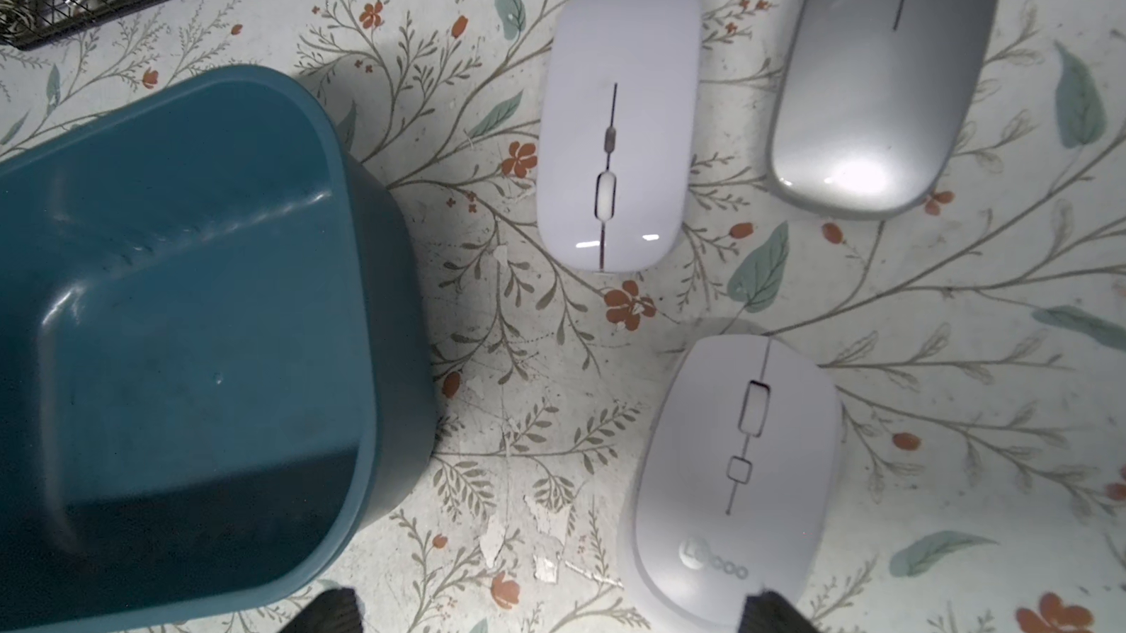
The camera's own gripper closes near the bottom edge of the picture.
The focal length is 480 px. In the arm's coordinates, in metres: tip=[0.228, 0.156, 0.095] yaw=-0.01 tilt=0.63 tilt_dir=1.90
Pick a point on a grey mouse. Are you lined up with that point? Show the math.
Grey mouse: pixel (897, 12)
Spot straight below the gripper: (613, 517)
Offset right in the picture ≈ 0.096 m
Offset up in the picture ≈ 0.158 m
Picture right, in the arm's axes = (cos(yaw), sin(yaw)) = (cos(-0.01), sin(-0.01)) = (1.000, -0.010)
Picture up, in the arm's axes = (-sin(yaw), cos(yaw)) = (0.010, 1.000)
Move = offset right * picture right + offset up * picture up = 0.096 * (1.000, -0.010) + 0.158 * (0.010, 1.000) = (0.098, 0.157) m
Goal = tip + move = (0.228, 0.156) + (0.098, 0.157) = (0.326, 0.313) m
Length of the move = sqrt(0.098^2 + 0.157^2) = 0.185 m
Lined up (within 0.02 m)? 0.185 >= 0.02, so no
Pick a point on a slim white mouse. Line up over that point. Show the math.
Slim white mouse: pixel (619, 107)
Spot straight below the gripper: (613, 517)
Offset right in the picture ≈ 0.007 m
Offset up in the picture ≈ 0.141 m
Picture right, in the arm's axes = (cos(yaw), sin(yaw)) = (cos(-0.01), sin(-0.01)) = (1.000, -0.010)
Picture up, in the arm's axes = (-sin(yaw), cos(yaw)) = (0.010, 1.000)
Move = offset right * picture right + offset up * picture up = 0.007 * (1.000, -0.010) + 0.141 * (0.010, 1.000) = (0.008, 0.141) m
Goal = tip + move = (0.228, 0.156) + (0.008, 0.141) = (0.236, 0.297) m
Length of the move = sqrt(0.008^2 + 0.141^2) = 0.141 m
Already lined up (within 0.02 m)? 0.141 >= 0.02, so no
